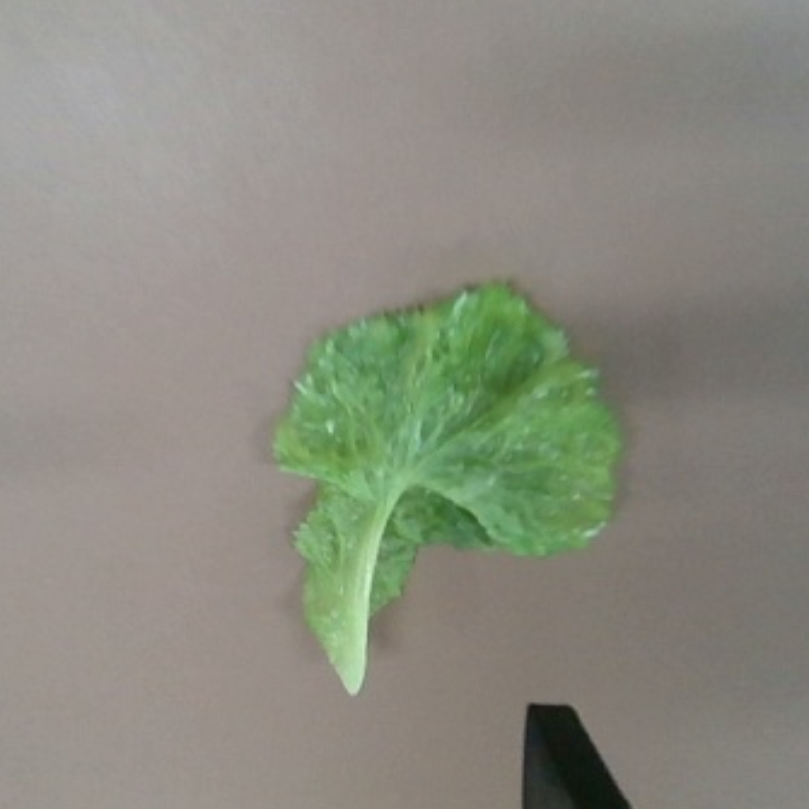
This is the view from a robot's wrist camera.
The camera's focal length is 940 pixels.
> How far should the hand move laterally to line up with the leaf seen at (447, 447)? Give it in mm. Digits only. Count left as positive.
-65
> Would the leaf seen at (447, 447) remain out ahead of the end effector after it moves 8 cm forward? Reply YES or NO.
YES
